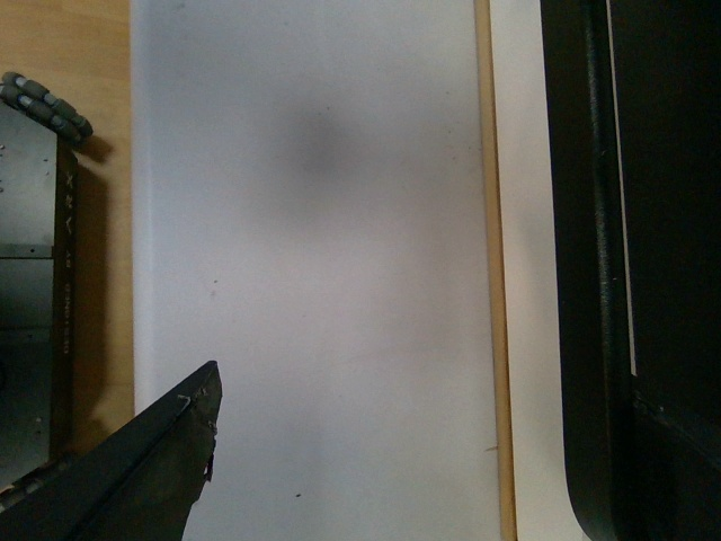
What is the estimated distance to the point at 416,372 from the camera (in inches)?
9.57

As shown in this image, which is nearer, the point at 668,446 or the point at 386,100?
the point at 668,446

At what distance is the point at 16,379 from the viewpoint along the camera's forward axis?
2.427 ft

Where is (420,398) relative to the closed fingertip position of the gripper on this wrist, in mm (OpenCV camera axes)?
(24, 44, 142)

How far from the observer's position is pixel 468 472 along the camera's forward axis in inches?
9.74

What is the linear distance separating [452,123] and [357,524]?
0.225 m

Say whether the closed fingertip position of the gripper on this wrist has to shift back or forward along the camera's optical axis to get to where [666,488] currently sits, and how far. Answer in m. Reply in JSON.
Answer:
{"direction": "back", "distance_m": 0.022}

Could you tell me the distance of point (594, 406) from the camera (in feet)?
0.293

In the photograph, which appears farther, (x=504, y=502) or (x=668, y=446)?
(x=504, y=502)

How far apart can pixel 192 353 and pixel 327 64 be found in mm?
165

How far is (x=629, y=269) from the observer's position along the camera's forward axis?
89 millimetres

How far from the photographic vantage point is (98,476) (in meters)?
0.066

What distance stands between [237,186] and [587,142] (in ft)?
0.560

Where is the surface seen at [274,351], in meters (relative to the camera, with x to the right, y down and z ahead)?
(-0.043, 0.037, 0.223)

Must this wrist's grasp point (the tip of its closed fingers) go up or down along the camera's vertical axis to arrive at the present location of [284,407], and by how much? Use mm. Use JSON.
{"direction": "down", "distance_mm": 43}

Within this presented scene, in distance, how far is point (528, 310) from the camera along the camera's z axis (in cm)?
23.7

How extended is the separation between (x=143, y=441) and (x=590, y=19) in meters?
0.117

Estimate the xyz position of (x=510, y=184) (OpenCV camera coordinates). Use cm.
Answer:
(8.4, -5.2, 25.2)

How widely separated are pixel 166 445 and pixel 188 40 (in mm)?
212

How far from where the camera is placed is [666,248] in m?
0.088

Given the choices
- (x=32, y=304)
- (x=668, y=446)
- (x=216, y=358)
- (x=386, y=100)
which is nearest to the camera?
(x=668, y=446)

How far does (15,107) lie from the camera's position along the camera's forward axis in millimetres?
803

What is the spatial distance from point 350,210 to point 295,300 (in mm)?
56

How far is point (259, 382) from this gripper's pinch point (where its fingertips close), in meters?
0.136

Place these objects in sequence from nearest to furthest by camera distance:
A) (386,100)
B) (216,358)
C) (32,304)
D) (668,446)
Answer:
(668,446) → (216,358) → (386,100) → (32,304)

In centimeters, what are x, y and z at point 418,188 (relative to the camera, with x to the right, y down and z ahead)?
(3.2, -4.9, 25.1)

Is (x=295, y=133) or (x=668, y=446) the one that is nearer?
(x=668, y=446)
